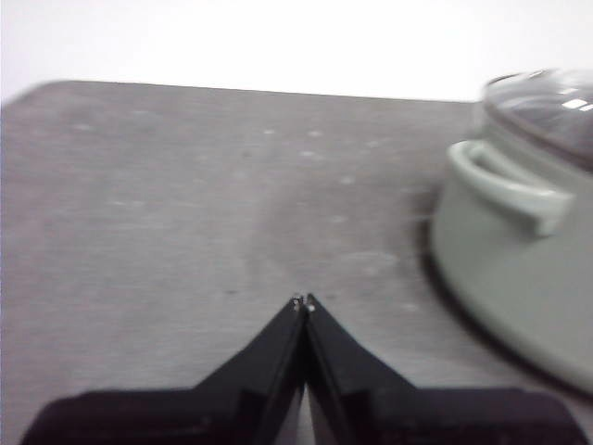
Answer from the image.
Guess how far point (258,173) is from the lens. [centimetres] No need to be exact.
Answer:
47 centimetres
Estimate the camera's range to point (98,229). [centimetres] No need to be exact.
Answer:
36 centimetres
What's the z-distance of point (224,356) from the camera? [centimetres] No need to be exact.
Answer:
26 centimetres
Camera-to-point (184,35) range? [centimetres] No need to be exact.
Answer:
70 centimetres
Camera-to-point (120,30) range? [centimetres] No need to be exact.
Answer:
68 centimetres
Does the gap between the lens and point (366,414) exceed 8 centimetres? Write 1 for yes and 0 for no.
Answer:
0
the camera and point (88,181) more than 20 centimetres apart? Write 1 for yes and 0 for no.
Answer:
1
